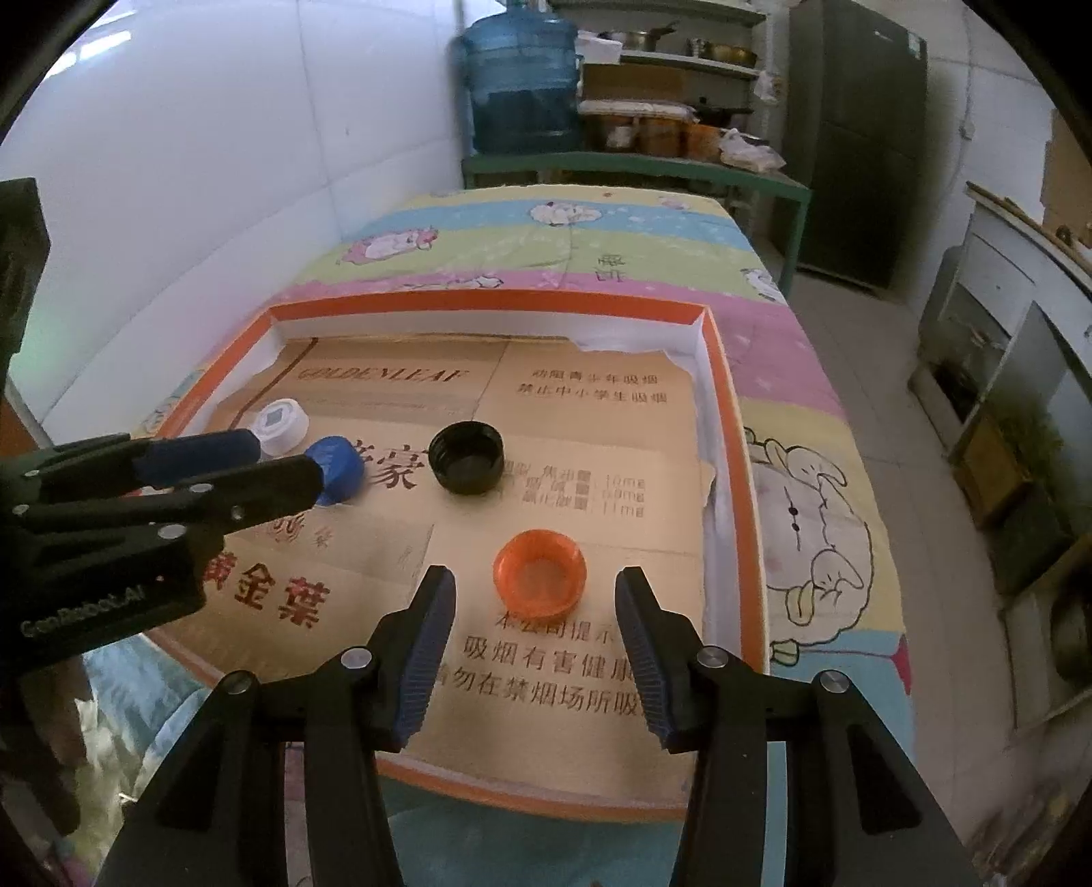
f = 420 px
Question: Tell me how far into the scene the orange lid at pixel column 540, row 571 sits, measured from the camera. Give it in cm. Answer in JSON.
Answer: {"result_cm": 14.0}

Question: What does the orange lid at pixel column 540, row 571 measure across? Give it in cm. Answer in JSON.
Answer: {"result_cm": 3.0}

